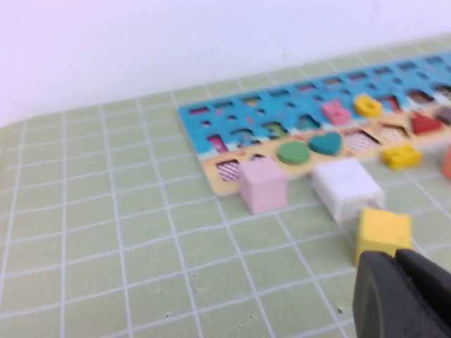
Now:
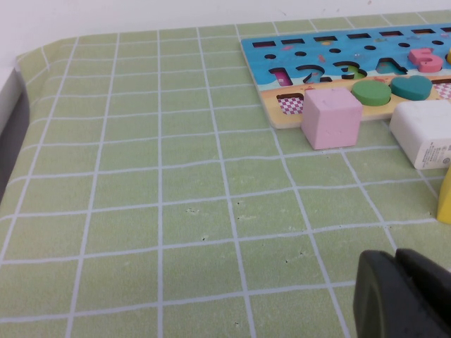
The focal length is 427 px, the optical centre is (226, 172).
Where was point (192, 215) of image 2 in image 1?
[155, 294]
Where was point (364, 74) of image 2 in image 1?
[287, 133]
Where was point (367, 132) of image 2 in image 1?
[295, 190]
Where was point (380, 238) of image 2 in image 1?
[313, 292]
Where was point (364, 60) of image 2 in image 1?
[286, 118]
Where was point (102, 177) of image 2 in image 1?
[69, 267]
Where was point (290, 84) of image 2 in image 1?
[226, 150]
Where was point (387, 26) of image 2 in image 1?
[303, 78]
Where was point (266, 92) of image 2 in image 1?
[206, 161]
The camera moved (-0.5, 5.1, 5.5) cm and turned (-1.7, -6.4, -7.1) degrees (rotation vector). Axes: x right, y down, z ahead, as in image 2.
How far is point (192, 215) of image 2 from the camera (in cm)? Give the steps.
Same point in image 1: (155, 294)
Lens distortion: small
Corrected for the turn = (155, 294) rotated by (1.7, 6.4, 7.1) degrees = (190, 272)
Disparity in y = 272 - 215 = 57 px
Pixels from centre = 272 - 172 = 100 px
Depth = (focal length × move down - pixels from centre × move ahead) / disparity = (427 × 5.1 - 100 × 5.5) / 57 = (2177.7 - 550) / 57 = 1627.7 / 57 = 28.6 cm
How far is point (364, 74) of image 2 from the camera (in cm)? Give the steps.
Same point in image 1: (287, 133)
Lens distortion: small
Corrected for the turn = (287, 133) rotated by (1.7, 6.4, 7.1) degrees = (342, 130)
Disparity in y = 130 - 74 = 56 px
Pixels from centre = 130 - 172 = -42 px
Depth = (focal length × move down - pixels from centre × move ahead) / disparity = (427 × 5.1 - (-42) × 5.5) / 56 = (2177.7 - (-231)) / 56 = 2408.7 / 56 = 43.0 cm
